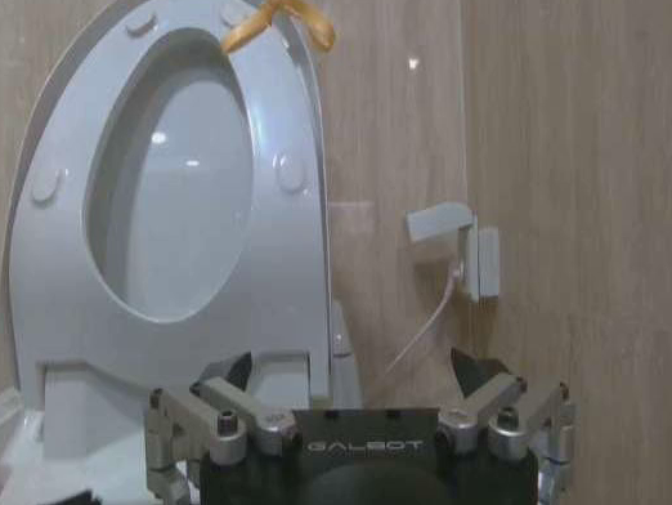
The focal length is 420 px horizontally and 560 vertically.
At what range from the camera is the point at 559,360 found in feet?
1.61

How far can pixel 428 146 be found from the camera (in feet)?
2.65

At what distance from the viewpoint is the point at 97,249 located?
51.2 centimetres

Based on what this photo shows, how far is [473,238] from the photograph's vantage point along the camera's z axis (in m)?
0.70

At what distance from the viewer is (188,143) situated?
577 millimetres

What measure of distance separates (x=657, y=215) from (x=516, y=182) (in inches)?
9.82

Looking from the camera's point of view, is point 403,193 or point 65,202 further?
point 403,193

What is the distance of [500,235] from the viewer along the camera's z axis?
25.82 inches

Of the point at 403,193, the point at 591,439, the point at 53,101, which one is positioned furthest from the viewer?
the point at 403,193

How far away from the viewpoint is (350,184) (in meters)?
0.82

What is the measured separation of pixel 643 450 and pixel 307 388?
31.5 centimetres

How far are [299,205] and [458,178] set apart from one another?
0.43 m

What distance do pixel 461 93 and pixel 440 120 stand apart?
0.190 ft

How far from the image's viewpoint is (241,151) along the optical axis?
1.871ft

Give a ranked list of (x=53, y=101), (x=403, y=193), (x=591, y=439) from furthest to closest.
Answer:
1. (x=403, y=193)
2. (x=53, y=101)
3. (x=591, y=439)

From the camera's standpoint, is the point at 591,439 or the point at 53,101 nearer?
the point at 591,439

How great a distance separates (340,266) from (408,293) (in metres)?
0.14

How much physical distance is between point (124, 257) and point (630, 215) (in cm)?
56.4

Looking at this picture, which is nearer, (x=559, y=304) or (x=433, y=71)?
(x=559, y=304)

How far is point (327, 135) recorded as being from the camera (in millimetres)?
828

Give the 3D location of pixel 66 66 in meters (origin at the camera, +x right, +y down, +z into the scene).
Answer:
(-0.373, -0.193, 0.567)

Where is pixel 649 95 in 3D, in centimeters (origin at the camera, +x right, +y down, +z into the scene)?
(26.8, -10.1, 35.1)

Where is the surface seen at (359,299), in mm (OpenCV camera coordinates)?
(45, 66, 801)
